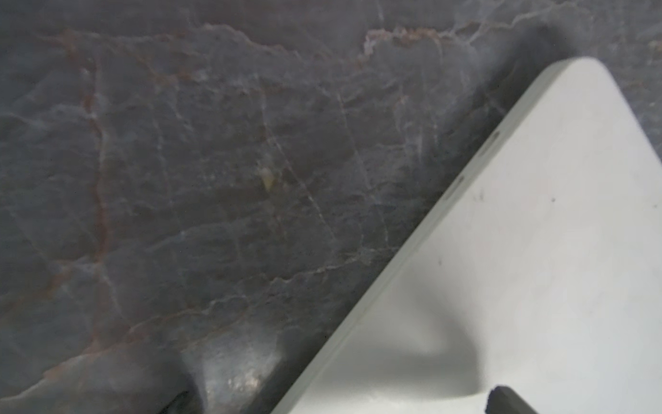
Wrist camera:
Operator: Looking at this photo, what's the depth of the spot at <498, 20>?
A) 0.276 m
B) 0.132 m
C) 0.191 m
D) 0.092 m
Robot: D
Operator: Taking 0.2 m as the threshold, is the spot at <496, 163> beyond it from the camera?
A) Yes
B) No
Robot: B
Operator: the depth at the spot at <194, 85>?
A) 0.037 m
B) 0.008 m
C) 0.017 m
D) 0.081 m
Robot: D
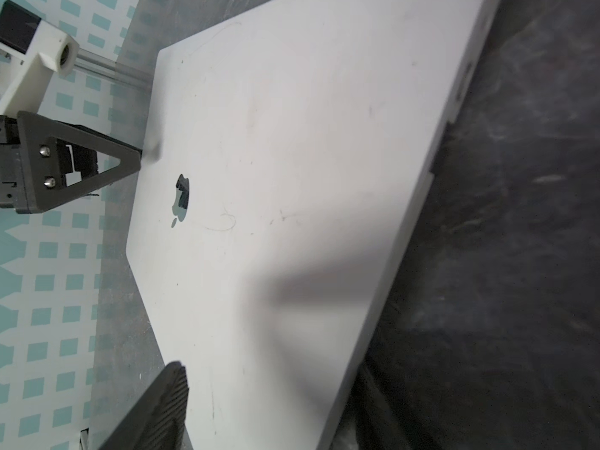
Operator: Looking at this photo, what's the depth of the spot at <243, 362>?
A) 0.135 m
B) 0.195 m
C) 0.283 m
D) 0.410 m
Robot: A
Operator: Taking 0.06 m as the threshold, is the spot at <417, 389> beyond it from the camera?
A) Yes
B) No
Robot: A
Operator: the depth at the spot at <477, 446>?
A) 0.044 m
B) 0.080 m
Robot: B
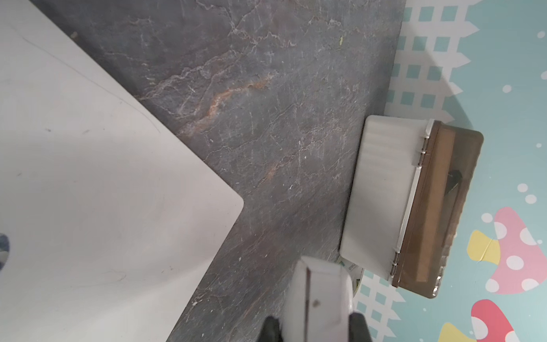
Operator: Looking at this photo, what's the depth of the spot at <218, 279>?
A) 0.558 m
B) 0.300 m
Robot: B
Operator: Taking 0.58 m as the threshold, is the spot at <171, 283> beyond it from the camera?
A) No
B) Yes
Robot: A
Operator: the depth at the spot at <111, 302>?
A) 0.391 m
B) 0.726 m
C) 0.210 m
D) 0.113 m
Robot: C
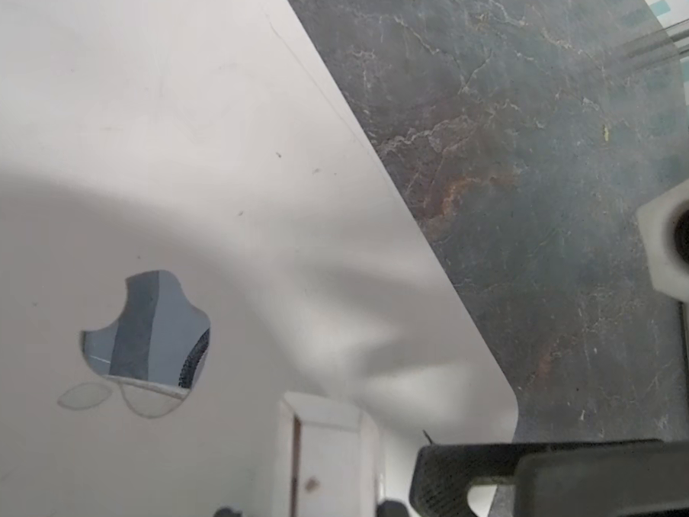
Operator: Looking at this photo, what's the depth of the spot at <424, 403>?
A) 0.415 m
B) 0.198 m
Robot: B
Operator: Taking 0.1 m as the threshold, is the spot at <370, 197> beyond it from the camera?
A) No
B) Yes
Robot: B
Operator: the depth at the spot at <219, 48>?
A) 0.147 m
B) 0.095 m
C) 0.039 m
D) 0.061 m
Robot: A
